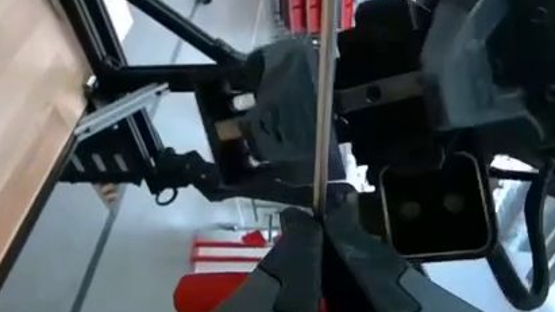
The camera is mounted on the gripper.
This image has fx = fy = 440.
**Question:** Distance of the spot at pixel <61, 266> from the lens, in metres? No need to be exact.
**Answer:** About 1.84 m.

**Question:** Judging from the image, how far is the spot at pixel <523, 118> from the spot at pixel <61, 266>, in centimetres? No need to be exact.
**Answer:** They're about 203 cm apart.

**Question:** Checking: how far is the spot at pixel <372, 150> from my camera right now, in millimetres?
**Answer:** Somewhere near 186 mm.

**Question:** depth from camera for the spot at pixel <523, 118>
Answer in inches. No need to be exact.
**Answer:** About 6 in.

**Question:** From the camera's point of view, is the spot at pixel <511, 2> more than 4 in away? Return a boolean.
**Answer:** True

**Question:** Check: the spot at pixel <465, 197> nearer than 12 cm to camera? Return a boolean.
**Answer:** False

